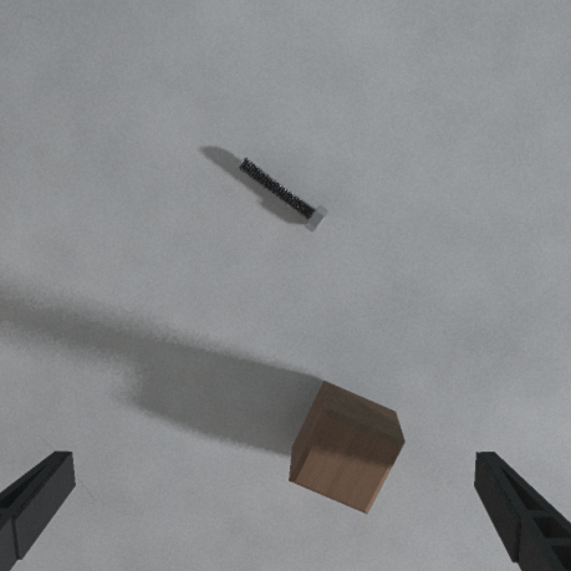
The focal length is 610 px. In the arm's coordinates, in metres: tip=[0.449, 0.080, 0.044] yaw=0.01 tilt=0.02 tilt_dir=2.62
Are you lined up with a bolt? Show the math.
Bolt: pixel (284, 194)
Where the gripper would land: (278, 432)
Error right in the image ≈ 0.004 m
Error up in the image ≈ 0.068 m
Image right, in the arm's axes = (cos(yaw), sin(yaw)) = (cos(0.01), sin(0.01)) = (1.000, 0.010)
Image up, in the arm's axes = (-sin(yaw), cos(yaw)) = (-0.010, 1.000)
Move = error right × image right + error up × image up = 0.004 × (1.000, 0.010) + 0.068 × (-0.010, 1.000) = (0.003, 0.068) m
Target = tip + move = (0.449, 0.080) + (0.003, 0.068) = (0.452, 0.148) m
Distance to move = √(0.003² + 0.068²) = 0.068 m
Lined up (within 0.02 m)? 0.068 ≥ 0.02, so no
